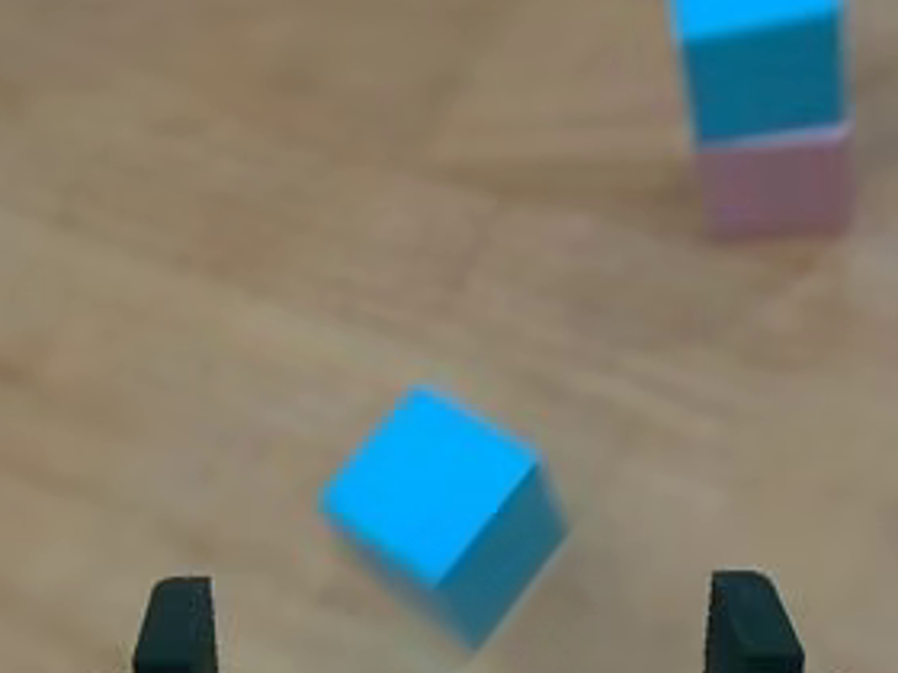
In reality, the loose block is 4.2 cm wide.
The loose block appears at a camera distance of 22.3 cm.
